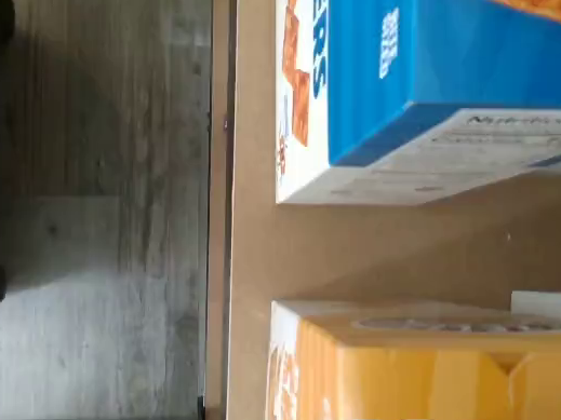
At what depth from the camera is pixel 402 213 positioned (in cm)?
33.1

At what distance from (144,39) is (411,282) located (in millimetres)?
852

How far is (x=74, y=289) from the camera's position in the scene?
101.2 cm

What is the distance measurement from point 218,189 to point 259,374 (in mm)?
692

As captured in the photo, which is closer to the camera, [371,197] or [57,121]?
[371,197]

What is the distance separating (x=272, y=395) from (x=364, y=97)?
6.70 inches

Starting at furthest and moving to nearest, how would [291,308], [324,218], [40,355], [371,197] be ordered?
[40,355], [324,218], [371,197], [291,308]

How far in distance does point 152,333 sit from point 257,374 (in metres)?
0.741

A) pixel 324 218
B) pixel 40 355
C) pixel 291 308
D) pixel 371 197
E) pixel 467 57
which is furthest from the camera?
pixel 40 355

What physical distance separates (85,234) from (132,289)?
0.111 metres

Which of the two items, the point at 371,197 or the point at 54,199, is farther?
the point at 54,199

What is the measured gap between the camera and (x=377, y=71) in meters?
0.144

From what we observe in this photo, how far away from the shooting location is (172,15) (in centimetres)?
107.7

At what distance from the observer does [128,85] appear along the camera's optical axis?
1.057 m

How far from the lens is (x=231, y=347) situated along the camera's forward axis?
31.5cm

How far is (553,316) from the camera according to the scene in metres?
0.288

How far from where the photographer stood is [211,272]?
97.8 cm

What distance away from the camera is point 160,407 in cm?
101.1

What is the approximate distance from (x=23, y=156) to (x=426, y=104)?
1.001m

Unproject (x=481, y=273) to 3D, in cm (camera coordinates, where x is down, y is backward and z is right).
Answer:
(3.3, -33.4, 10.4)

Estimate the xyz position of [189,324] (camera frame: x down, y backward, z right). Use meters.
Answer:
(0.180, -1.031, -0.143)

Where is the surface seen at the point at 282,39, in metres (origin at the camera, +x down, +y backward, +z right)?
(-0.079, -0.305, 0.001)

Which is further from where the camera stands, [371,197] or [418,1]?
[371,197]
